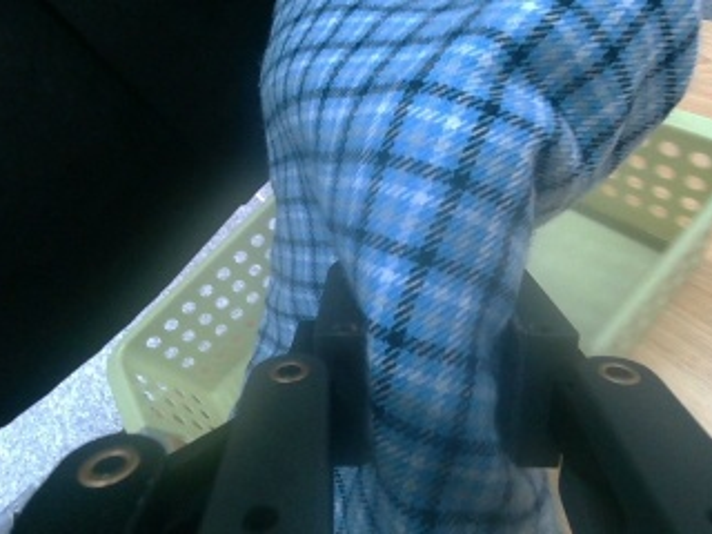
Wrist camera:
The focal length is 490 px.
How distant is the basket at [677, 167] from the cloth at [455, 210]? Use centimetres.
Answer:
~21.2 cm.
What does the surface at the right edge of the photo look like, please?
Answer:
Light brown wood grain
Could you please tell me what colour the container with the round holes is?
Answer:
Light green
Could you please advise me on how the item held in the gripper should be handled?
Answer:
Keep a firm but gentle grip on the soft fabric, and lift it slowly so it doesn't snag.
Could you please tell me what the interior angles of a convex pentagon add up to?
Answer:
The interior angles of a convex pentagon add up to 540 degrees.
